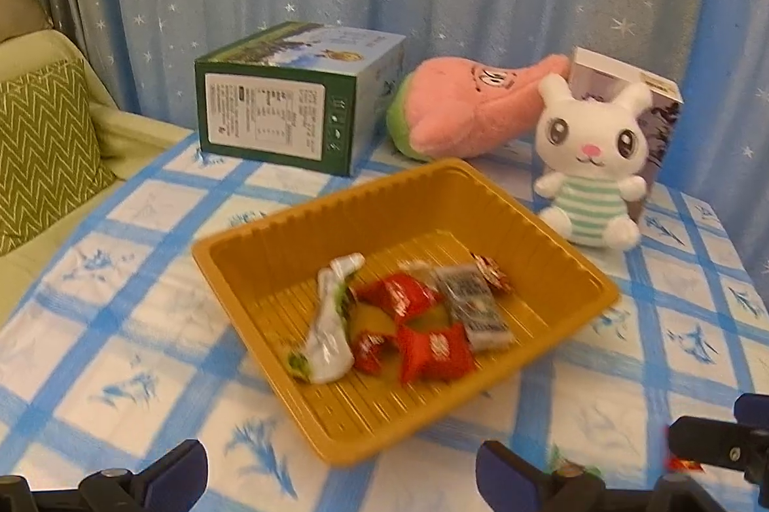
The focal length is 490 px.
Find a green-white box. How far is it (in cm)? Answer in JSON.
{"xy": [298, 93], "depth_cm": 49.8}
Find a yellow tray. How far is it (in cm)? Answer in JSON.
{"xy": [440, 211], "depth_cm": 46.5}
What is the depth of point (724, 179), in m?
0.586
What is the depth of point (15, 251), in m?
0.960
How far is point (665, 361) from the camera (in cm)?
38.3
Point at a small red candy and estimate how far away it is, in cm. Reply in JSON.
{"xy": [440, 356], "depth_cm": 34.5}
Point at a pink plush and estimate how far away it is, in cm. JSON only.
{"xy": [454, 108], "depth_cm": 51.1}
